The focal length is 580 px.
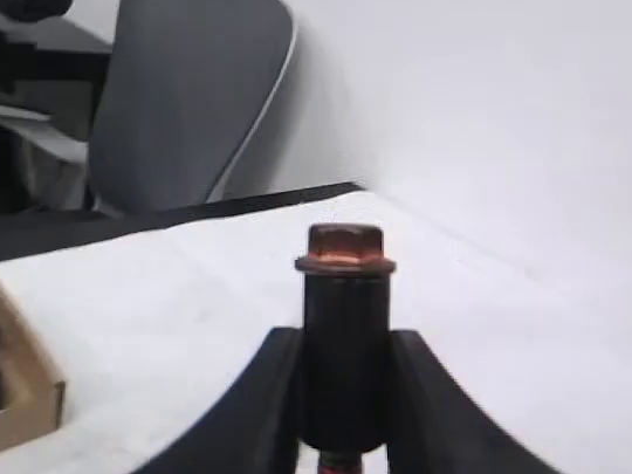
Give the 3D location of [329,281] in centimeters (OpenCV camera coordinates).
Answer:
(0.3, 0.8, 10.9)

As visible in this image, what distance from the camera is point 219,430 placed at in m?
0.080

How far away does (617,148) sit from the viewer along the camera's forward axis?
0.678m

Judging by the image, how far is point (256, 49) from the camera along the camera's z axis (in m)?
0.945

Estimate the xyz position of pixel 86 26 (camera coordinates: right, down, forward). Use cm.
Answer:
(-57.5, -52.9, 146.6)

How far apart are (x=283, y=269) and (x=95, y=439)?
29.1 cm

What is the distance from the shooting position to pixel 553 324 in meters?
0.674

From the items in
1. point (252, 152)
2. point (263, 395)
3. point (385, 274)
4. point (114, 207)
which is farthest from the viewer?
point (114, 207)

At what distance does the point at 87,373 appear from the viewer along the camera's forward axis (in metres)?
0.446

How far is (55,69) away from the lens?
1272mm

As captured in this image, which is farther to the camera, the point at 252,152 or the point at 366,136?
the point at 252,152

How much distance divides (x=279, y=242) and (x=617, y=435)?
0.402m

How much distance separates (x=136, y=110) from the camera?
1130 mm

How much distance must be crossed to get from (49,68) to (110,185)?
0.300 meters

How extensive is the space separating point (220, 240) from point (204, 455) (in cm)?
60.9

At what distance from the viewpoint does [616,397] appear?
57.1cm

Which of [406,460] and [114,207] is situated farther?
[114,207]

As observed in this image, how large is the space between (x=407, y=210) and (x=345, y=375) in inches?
31.53

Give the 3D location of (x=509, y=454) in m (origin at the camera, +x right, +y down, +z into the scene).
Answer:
(0.025, 0.027, 0.074)

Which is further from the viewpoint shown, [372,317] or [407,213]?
[407,213]

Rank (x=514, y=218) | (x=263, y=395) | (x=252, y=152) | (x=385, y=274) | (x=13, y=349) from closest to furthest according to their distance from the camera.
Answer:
(x=263, y=395) < (x=385, y=274) < (x=13, y=349) < (x=514, y=218) < (x=252, y=152)

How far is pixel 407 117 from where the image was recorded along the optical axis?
33.97 inches

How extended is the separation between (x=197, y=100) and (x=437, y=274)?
55.1 centimetres
